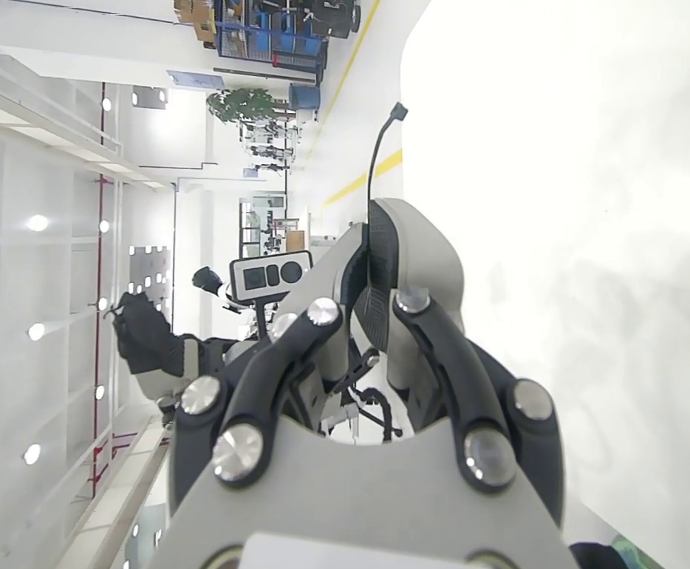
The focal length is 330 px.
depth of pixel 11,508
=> Depth: 466.5 centimetres.
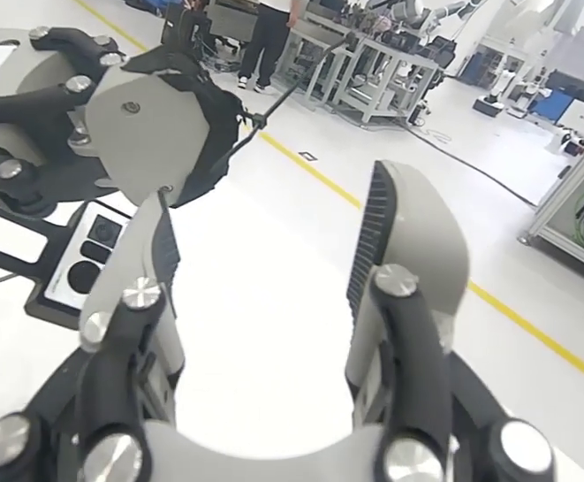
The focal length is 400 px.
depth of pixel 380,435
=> Depth: 6.8 centimetres.
